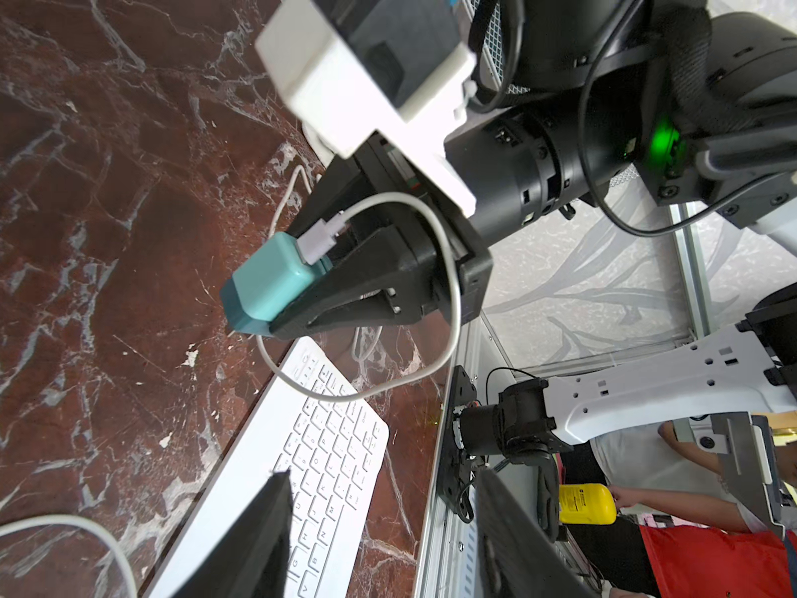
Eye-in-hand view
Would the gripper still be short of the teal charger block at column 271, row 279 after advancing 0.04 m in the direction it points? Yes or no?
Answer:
yes
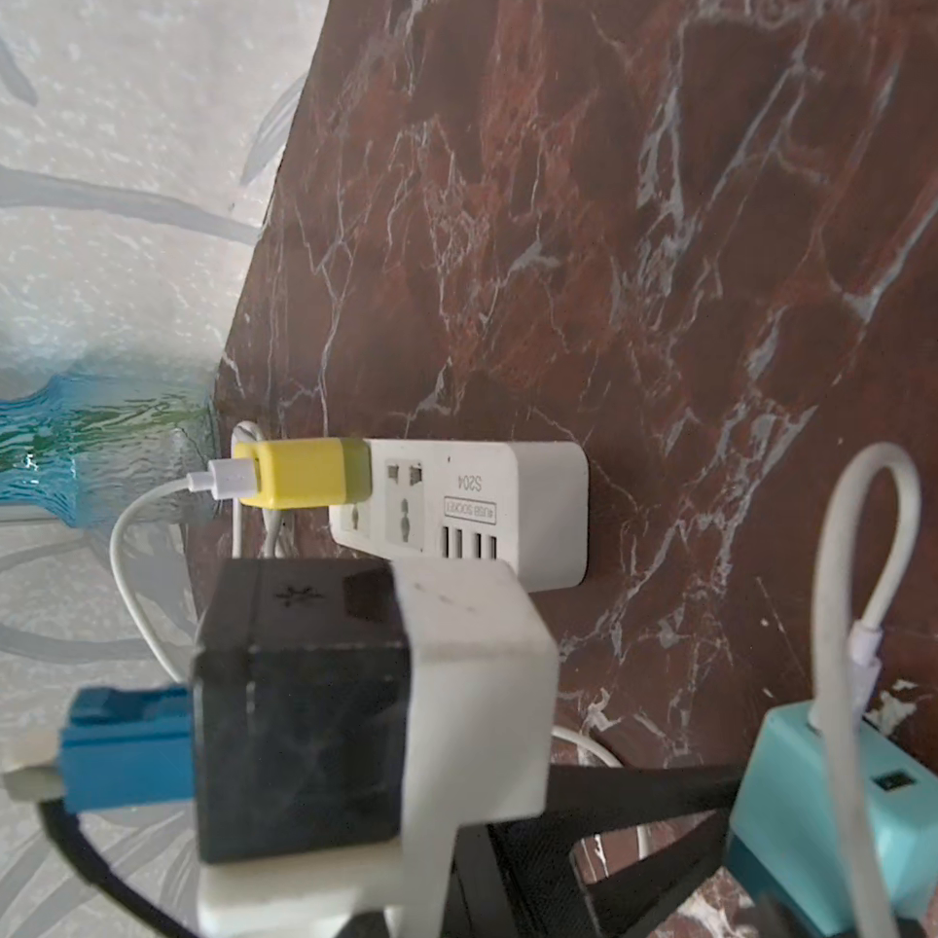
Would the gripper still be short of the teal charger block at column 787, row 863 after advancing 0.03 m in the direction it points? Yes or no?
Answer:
yes
